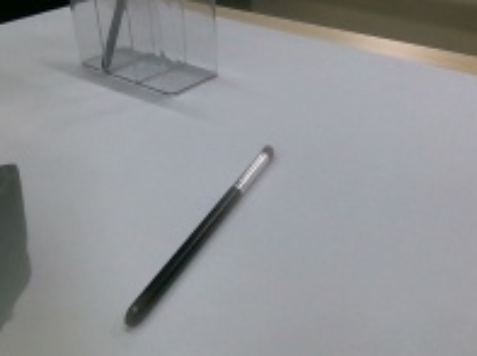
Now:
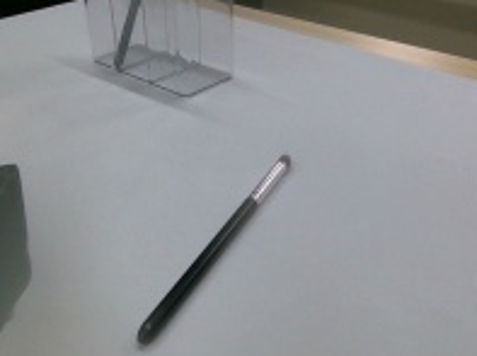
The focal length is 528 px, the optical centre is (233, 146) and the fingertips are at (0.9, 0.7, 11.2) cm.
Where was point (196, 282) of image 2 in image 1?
[182, 267]
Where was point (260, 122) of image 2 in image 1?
[244, 117]
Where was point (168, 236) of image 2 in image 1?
[155, 226]
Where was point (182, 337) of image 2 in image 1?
[169, 321]
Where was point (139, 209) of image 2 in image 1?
[127, 202]
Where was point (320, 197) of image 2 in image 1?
[303, 185]
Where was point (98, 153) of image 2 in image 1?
[87, 151]
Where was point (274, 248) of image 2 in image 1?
[258, 234]
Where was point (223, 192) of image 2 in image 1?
[211, 183]
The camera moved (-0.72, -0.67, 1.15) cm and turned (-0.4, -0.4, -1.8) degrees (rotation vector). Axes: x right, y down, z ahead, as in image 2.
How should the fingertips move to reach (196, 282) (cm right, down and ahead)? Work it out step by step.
Match in image 1: (182, 267)
Lens distortion: small
Without the rotation = (182, 267) rotated by (0.4, 0.4, 1.8) degrees = (182, 261)
Disparity in y = 261 - 282 = -21 px
Pixels from centre = 261 - 146 = 115 px
Depth = (focal length · move down - pixels from centre · move ahead) / disparity = (528 · (-0.67) - 115 · 1.15) / (-21) = (-353.76 - 132.25) / (-21) = -486.01 / (-21) = 23.1 cm
Right of the camera = (x - centre x) · depth / focal length = (196 - 233) · 23.1 / 528 = -1.6 cm
Down from the camera = (y - centre y) · depth / focal length = (282 - 146) · 23.1 / 528 = 6.0 cm
Offset = (right, down, depth) - fingertips = (-1.6, 6.0, 23.1) - (0.9, 0.7, 11.2) = (-2.5, 5.3, 11.9) cm
Between the fingers? no
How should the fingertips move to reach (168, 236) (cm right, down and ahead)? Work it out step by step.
Match in image 1: (155, 226)
Lens distortion: small
Without the rotation = (155, 226) rotated by (0.4, 0.4, 1.8) degrees = (156, 220)
Disparity in y = 220 - 236 = -16 px
Pixels from centre = 220 - 146 = 74 px
Depth = (focal length · move down - pixels from centre · move ahead) / disparity = (528 · (-0.67) - 74 · 1.15) / (-16) = (-353.76 - 85.1) / (-16) = -438.86 / (-16) = 27.4 cm
Right of the camera = (x - centre x) · depth / focal length = (168 - 233) · 27.4 / 528 = -3.4 cm
Down from the camera = (y - centre y) · depth / focal length = (236 - 146) · 27.4 / 528 = 4.7 cm
Offset = (right, down, depth) - fingertips = (-3.4, 4.7, 27.4) - (0.9, 0.7, 11.2) = (-4.3, 4.0, 16.2) cm
Between the fingers? no
